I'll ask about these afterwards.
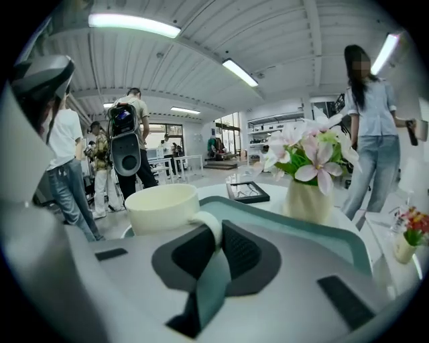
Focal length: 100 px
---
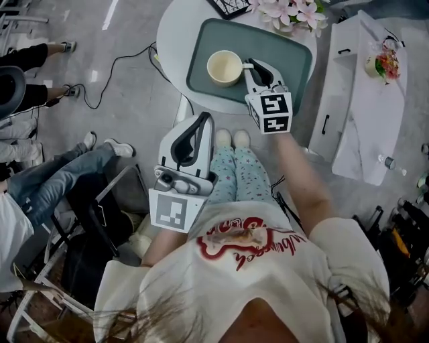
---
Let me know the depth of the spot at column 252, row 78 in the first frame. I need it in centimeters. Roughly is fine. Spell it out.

one hundred eighty-six centimetres

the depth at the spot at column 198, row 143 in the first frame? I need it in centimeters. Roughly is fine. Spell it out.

five hundred ninety centimetres

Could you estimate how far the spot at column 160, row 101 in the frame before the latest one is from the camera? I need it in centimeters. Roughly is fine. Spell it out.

three hundred ten centimetres

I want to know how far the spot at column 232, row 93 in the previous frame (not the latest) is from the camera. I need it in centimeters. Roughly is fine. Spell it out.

three hundred twenty centimetres

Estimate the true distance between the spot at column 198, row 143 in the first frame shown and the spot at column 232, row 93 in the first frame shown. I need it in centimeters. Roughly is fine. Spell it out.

three hundred thirty-eight centimetres

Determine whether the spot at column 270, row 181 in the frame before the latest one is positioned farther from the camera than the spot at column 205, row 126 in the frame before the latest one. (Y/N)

N

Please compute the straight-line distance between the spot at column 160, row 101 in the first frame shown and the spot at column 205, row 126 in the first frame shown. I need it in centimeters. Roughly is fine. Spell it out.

three hundred twenty-three centimetres

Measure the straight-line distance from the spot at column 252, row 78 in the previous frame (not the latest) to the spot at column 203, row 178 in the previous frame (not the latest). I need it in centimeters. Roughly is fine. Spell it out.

three hundred thirty-one centimetres

